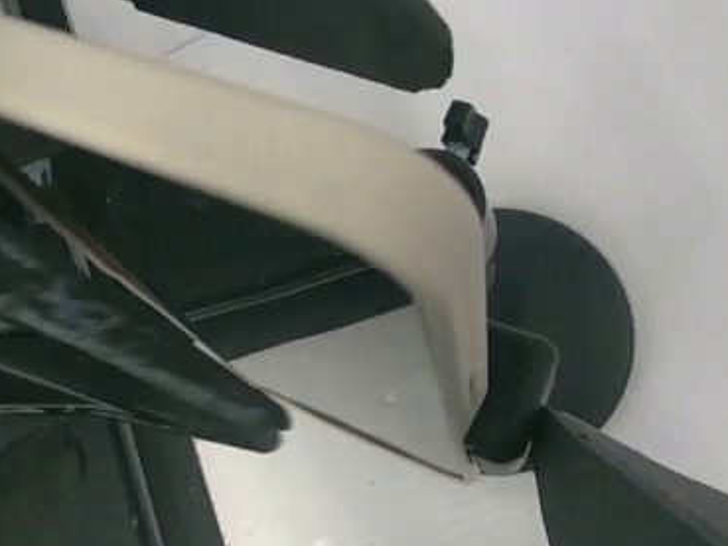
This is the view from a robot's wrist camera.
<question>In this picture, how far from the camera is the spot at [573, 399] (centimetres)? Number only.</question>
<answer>31.0</answer>
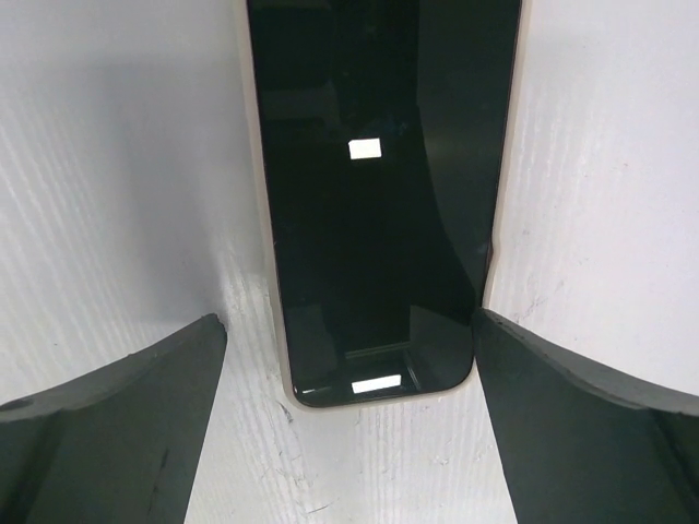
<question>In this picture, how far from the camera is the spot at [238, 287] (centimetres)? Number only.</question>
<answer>14.9</answer>
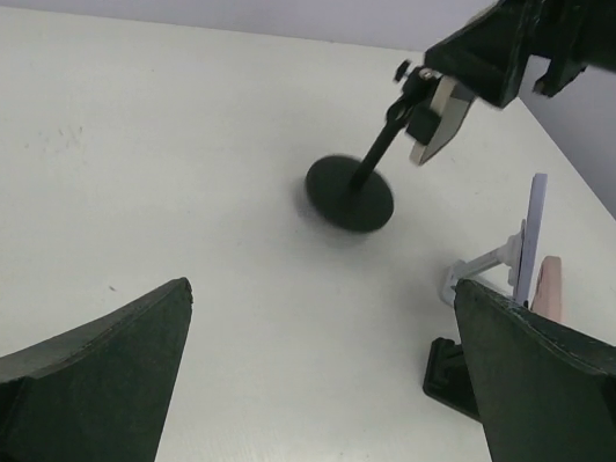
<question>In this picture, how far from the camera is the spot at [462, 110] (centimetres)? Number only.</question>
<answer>38.7</answer>
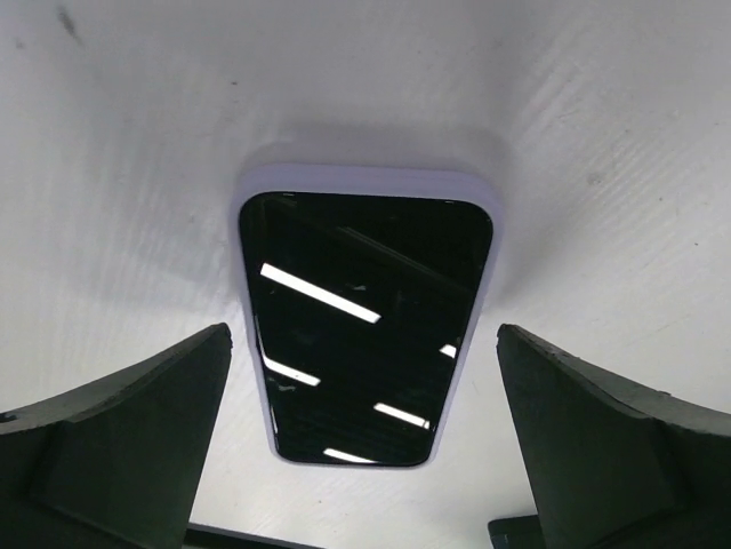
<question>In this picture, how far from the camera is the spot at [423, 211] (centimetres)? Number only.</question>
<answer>11.9</answer>
